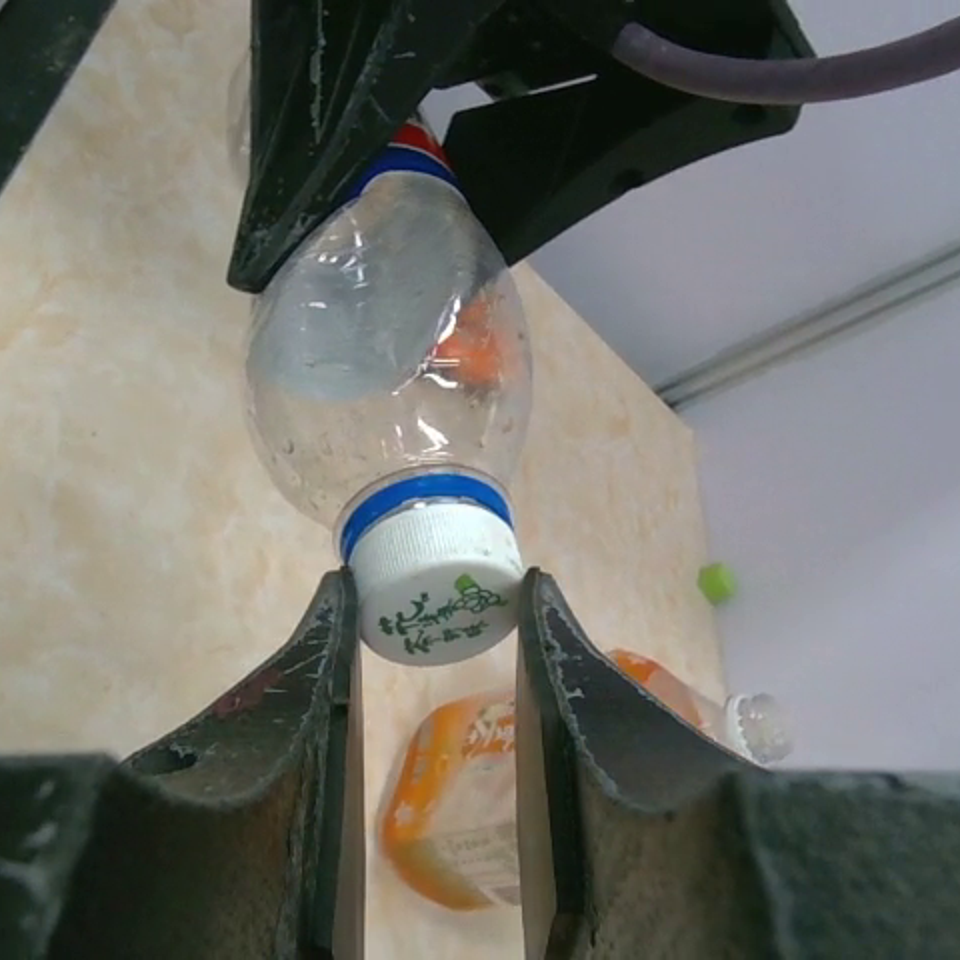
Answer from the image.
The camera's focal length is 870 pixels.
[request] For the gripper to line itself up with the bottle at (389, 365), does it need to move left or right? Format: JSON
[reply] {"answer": "left"}
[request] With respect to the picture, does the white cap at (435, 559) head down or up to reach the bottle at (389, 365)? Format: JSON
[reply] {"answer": "up"}
